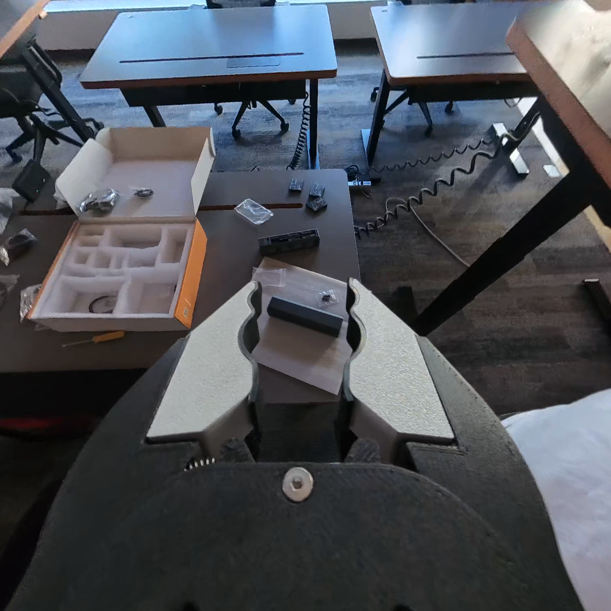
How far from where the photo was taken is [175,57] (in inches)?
50.30

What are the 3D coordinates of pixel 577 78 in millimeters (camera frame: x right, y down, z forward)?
(474, -396, 448)

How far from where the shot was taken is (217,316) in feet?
0.340

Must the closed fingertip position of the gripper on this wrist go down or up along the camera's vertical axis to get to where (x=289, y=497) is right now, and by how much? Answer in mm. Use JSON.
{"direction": "down", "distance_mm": 52}

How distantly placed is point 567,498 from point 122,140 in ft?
4.128

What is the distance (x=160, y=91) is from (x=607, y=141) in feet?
5.638

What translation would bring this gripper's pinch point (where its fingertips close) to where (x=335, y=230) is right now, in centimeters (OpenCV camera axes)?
(9.2, -21.0, 61.6)

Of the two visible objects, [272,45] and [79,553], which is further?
[272,45]

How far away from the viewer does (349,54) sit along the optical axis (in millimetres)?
2559

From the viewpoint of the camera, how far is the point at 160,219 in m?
0.688

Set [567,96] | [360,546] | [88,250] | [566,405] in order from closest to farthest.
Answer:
[360,546] < [566,405] < [567,96] < [88,250]

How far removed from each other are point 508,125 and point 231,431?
296.6 centimetres

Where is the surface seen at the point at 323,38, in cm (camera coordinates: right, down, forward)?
(9.3, -138.0, 132.7)

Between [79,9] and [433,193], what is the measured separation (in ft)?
11.723

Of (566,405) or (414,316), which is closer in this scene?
(566,405)

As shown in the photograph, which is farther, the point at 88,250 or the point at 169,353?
the point at 88,250

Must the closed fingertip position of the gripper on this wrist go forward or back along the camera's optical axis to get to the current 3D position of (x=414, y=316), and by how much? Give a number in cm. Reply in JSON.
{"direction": "forward", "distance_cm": 122.2}

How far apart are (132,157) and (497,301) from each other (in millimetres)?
1785

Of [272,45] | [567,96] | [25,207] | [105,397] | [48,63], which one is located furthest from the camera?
[48,63]

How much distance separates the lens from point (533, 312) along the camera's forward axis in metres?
1.389

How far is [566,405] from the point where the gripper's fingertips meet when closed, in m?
0.490

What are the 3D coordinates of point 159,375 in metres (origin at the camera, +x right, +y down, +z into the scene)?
(-0.044, 0.022, 0.078)

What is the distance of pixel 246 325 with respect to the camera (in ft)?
0.327

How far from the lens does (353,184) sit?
1.759m

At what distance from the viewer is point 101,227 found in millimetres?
694

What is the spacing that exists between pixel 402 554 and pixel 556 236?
2.239m

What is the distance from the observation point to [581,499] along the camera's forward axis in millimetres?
279
